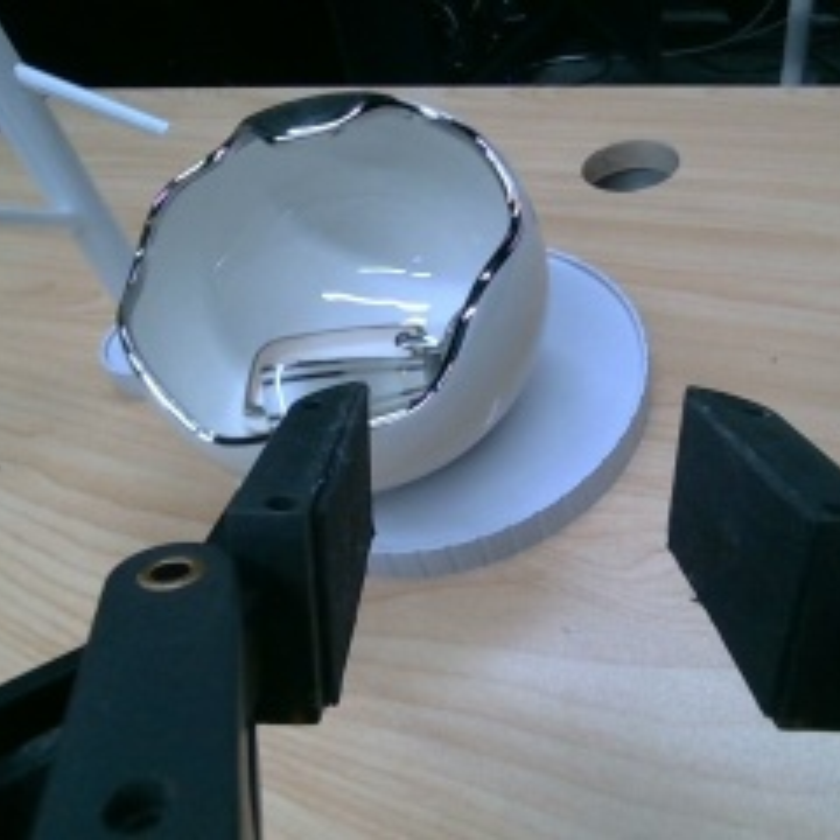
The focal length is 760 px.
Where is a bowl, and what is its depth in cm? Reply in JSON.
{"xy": [341, 264], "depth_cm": 29.8}
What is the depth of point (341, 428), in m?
0.091
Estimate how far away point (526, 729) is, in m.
0.214
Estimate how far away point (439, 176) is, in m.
0.260
